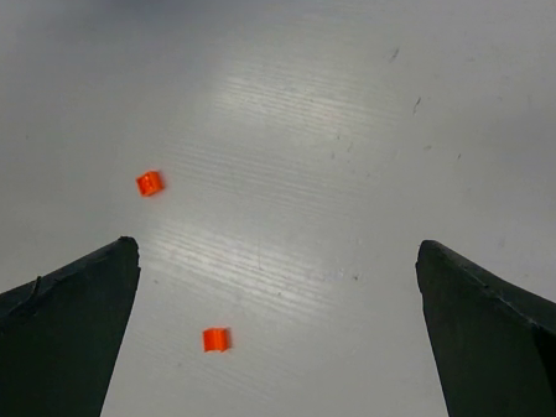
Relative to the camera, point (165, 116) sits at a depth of 38.5 cm.
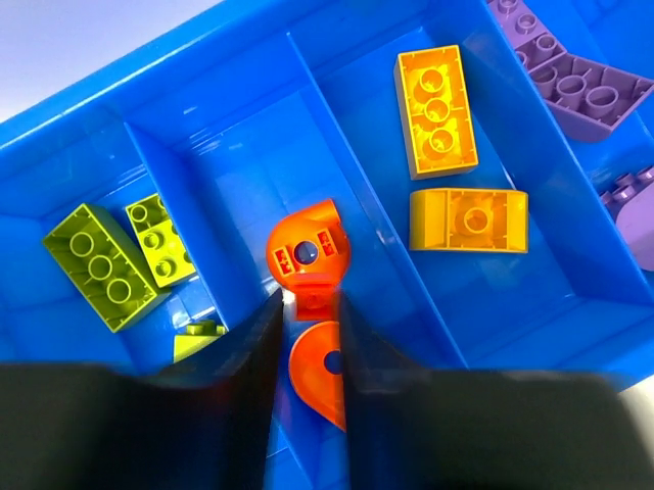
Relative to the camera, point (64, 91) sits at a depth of 15.4 cm.
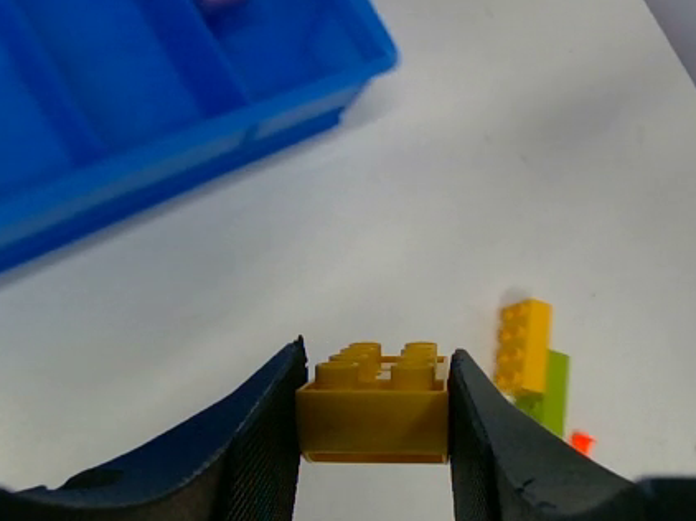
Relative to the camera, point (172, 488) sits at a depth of 6.9 cm.
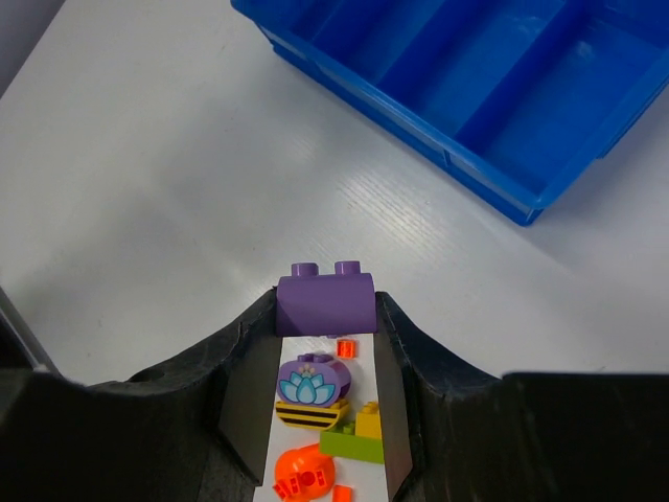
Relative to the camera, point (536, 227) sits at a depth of 35.1 cm.
